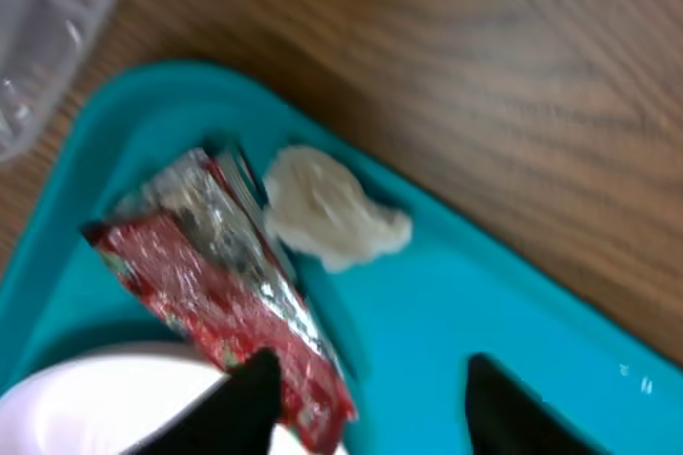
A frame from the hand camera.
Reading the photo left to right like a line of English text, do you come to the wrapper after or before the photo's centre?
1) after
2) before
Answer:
2)
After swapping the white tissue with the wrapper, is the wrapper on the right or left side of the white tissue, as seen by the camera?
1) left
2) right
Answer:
2)
